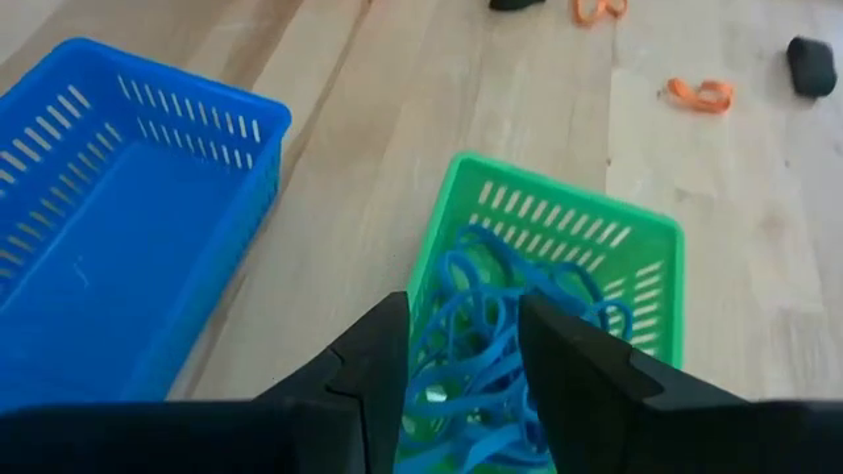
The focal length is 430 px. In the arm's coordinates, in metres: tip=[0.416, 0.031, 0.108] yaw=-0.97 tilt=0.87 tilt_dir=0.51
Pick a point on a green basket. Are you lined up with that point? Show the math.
Green basket: at (557, 221)
Spot straight below the gripper: (423, 380)
Gap right in the picture ≈ 0.064 m
Gap up in the picture ≈ 0.075 m
Picture right, in the arm's axes = (cos(yaw), sin(yaw)) = (cos(-0.97), sin(-0.97)) = (0.565, -0.825)
Picture up, in the arm's axes = (-sin(yaw), cos(yaw)) = (0.825, 0.565)
Move = gap right * picture right + gap up * picture up = 0.064 * (0.565, -0.825) + 0.075 * (0.825, 0.565) = (0.098, -0.010) m
Target = tip + move = (0.416, 0.031) + (0.098, -0.010) = (0.514, 0.021) m
Distance to move = sqrt(0.098^2 + (-0.010)^2) = 0.099 m
Lined up (within 0.02 m)? 0.099 >= 0.02, so no
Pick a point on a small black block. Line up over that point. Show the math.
Small black block: at (812, 71)
Spot straight below the gripper: (423, 380)
Gap right in the picture ≈ 0.300 m
Gap up in the picture ≈ 0.237 m
Picture right, in the arm's axes = (cos(yaw), sin(yaw)) = (cos(-0.97), sin(-0.97)) = (0.565, -0.825)
Picture up, in the arm's axes = (-sin(yaw), cos(yaw)) = (0.825, 0.565)
Move = gap right * picture right + gap up * picture up = 0.300 * (0.565, -0.825) + 0.237 * (0.825, 0.565) = (0.365, -0.114) m
Target = tip + move = (0.416, 0.031) + (0.365, -0.114) = (0.781, -0.083) m
Distance to move = sqrt(0.365^2 + (-0.114)^2) = 0.382 m
Lined up before the move (within 0.02 m)? 0.382 >= 0.02, so no
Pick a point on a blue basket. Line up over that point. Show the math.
Blue basket: at (141, 145)
Spot straight below the gripper: (423, 380)
Gap right in the picture ≈ -0.159 m
Gap up in the picture ≈ 0.124 m
Picture right, in the arm's axes = (cos(yaw), sin(yaw)) = (cos(-0.97), sin(-0.97)) = (0.565, -0.825)
Picture up, in the arm's axes = (-sin(yaw), cos(yaw)) = (0.825, 0.565)
Move = gap right * picture right + gap up * picture up = -0.159 * (0.565, -0.825) + 0.124 * (0.825, 0.565) = (0.012, 0.201) m
Target = tip + move = (0.416, 0.031) + (0.012, 0.201) = (0.428, 0.232) m
Distance to move = sqrt(0.012^2 + 0.201^2) = 0.201 m
Lined up before the move (within 0.02 m)? 0.201 >= 0.02, so no
